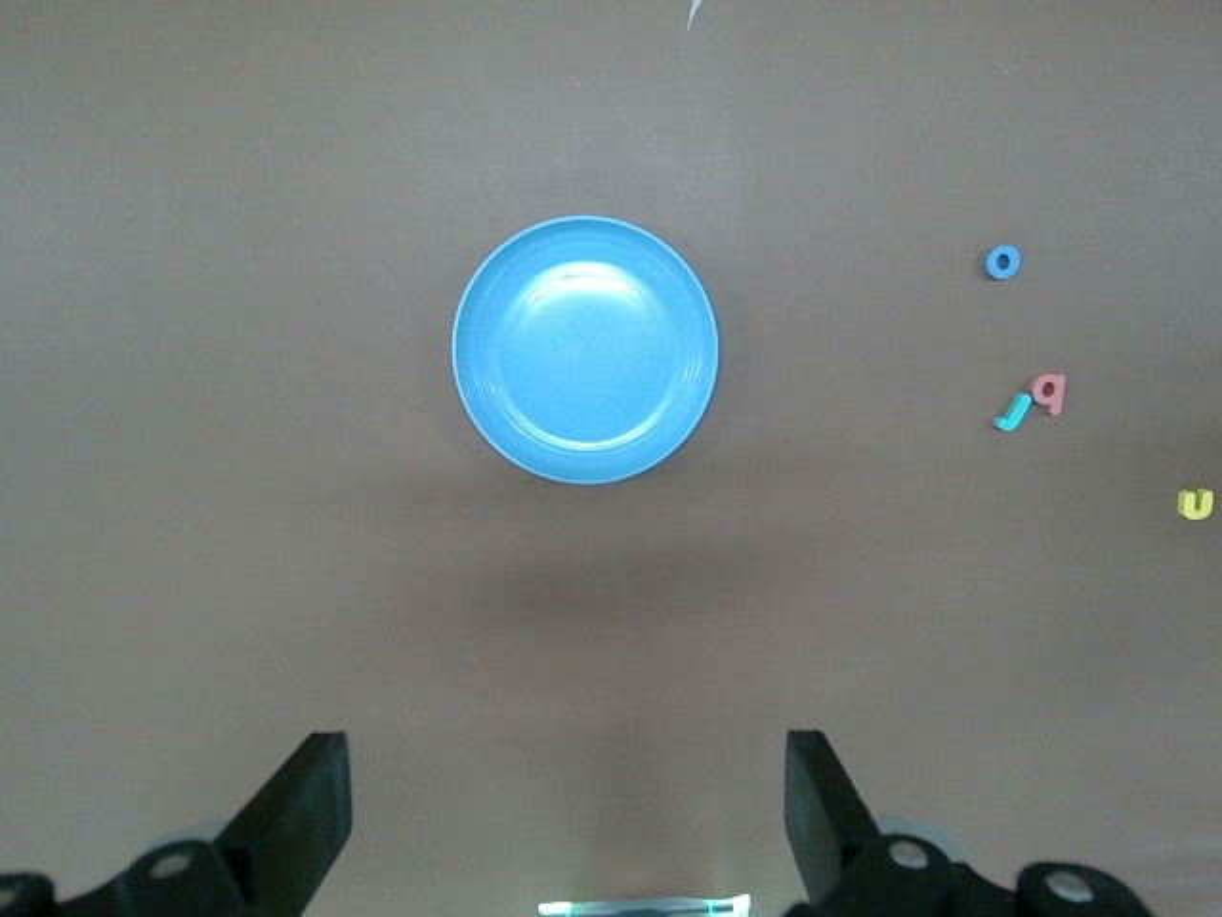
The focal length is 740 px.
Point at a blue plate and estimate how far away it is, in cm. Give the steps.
Pixel: (585, 352)
Edge pixels: (585, 216), (585, 484)
Size in the image = 484 - 216 = 268 px
Real size ≈ 19.8 cm
Depth = focal length · real size / size in the image = 740 · 19.8 / 268 = 54.7 cm
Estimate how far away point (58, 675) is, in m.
0.622
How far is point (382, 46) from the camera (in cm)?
52.3
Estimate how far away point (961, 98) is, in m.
0.537
